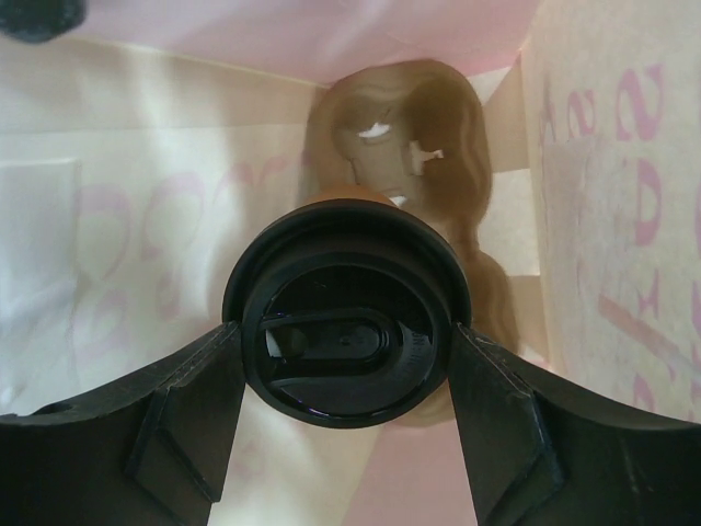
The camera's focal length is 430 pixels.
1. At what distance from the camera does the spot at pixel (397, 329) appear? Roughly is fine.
14 cm
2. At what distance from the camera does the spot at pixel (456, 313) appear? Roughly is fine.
14 cm
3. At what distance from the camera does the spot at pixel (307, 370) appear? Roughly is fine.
14 cm
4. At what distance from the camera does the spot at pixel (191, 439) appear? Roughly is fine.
10 cm
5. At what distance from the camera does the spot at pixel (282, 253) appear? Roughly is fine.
14 cm
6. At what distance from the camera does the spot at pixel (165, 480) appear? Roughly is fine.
8 cm
